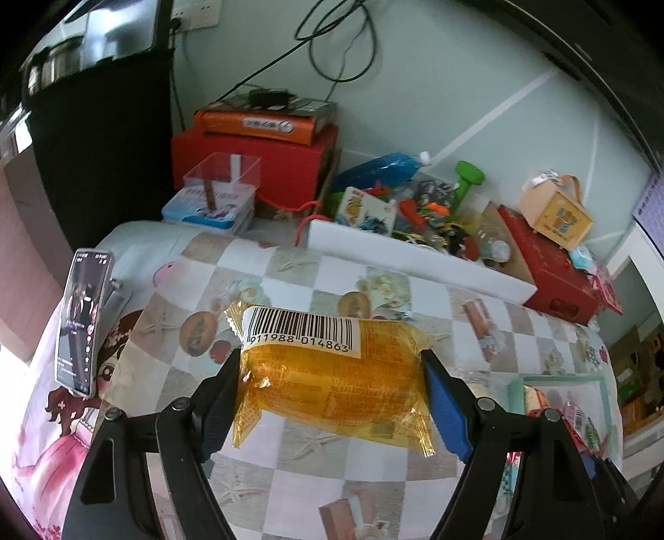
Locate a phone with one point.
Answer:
(81, 320)

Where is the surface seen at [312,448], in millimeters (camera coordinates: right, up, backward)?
(-16, -145, -195)

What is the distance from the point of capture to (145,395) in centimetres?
17.9

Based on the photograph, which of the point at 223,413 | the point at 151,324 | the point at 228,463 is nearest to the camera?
the point at 223,413

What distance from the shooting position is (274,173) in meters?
0.40

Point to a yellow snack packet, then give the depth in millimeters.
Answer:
(332, 374), 93 millimeters

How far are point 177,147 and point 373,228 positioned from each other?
0.41m

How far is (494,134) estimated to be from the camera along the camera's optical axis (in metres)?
0.42

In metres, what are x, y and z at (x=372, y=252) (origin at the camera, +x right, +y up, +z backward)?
(0.057, 0.046, -0.350)

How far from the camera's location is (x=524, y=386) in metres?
0.23

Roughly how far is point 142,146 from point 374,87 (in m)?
0.47

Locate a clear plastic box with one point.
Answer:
(222, 175)

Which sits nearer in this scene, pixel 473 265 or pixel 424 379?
pixel 424 379

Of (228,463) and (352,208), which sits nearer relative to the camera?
(228,463)

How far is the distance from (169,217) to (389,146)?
1.579 ft

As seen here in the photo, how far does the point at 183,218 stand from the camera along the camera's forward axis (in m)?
0.35

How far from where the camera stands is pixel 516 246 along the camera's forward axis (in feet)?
1.41

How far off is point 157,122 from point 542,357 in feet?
2.59

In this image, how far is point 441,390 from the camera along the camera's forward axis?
80 millimetres

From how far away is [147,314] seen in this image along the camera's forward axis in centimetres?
21.5
